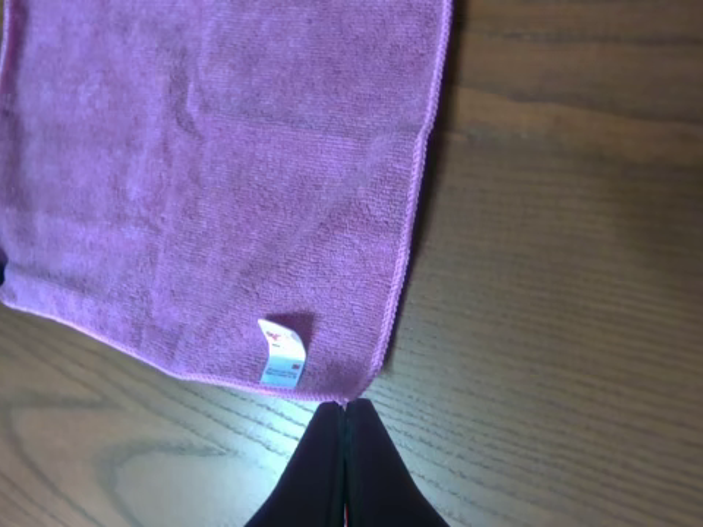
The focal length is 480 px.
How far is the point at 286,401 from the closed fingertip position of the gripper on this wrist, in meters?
0.154

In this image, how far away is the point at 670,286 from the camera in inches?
7.36

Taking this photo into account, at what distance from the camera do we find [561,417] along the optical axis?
0.199m

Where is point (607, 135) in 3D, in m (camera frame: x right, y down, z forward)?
(0.104, -0.052, 0.195)

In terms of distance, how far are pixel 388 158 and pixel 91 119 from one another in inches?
7.74

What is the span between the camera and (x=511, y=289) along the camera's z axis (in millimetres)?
206

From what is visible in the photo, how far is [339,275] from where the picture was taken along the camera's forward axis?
22.9 cm

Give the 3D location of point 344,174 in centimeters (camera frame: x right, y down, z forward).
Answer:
(-0.3, -4.3, 22.9)

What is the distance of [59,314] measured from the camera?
0.290 m

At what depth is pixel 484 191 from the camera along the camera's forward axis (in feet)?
0.692

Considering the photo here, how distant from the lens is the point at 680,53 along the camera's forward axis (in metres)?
0.187

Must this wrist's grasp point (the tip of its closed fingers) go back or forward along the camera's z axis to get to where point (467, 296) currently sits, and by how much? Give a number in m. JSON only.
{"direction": "forward", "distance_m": 0.118}

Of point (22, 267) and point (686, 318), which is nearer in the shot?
point (686, 318)

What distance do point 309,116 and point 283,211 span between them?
49mm

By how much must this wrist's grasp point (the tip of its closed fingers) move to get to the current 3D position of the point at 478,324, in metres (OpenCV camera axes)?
(0.058, -0.008, 0.116)

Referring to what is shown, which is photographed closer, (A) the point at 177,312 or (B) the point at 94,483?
(A) the point at 177,312

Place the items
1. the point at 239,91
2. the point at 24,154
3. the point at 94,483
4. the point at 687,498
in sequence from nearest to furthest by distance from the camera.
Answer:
the point at 687,498, the point at 239,91, the point at 94,483, the point at 24,154

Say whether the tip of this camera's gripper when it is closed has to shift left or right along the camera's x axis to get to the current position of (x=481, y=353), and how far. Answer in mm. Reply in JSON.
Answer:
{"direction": "right", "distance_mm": 60}

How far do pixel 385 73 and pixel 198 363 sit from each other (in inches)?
6.93

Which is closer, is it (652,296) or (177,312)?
(652,296)

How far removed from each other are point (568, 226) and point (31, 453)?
34.8 centimetres

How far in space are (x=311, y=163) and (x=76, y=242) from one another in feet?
0.537

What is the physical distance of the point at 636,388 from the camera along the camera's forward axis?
0.624 ft

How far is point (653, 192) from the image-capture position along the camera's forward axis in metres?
0.189

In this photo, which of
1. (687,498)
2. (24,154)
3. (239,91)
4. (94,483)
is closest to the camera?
(687,498)

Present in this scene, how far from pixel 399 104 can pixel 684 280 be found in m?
0.138

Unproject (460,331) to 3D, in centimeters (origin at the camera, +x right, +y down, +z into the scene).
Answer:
(4.9, 3.0, 21.4)
